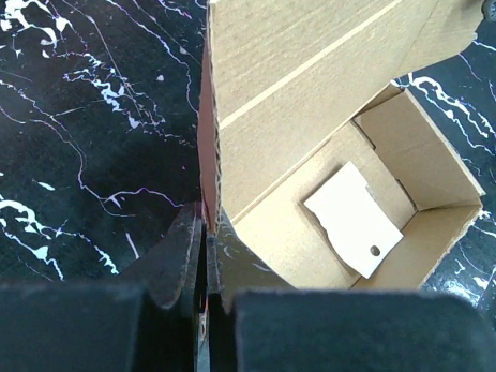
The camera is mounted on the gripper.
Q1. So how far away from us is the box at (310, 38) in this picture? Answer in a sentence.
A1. The box at (310, 38) sits 0.13 m from the camera.

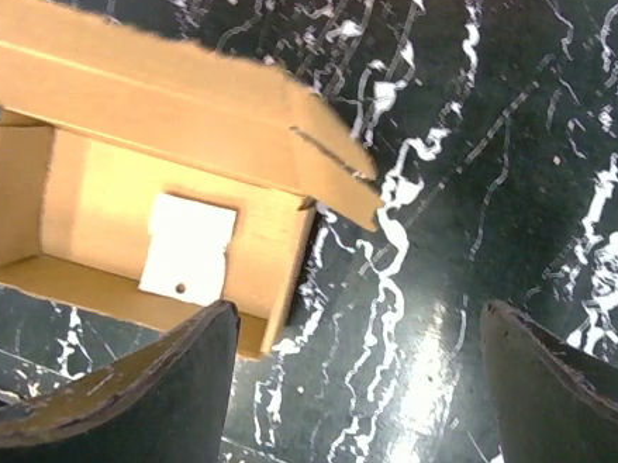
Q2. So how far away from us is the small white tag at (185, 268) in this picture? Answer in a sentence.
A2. The small white tag at (185, 268) sits 0.36 m from the camera.

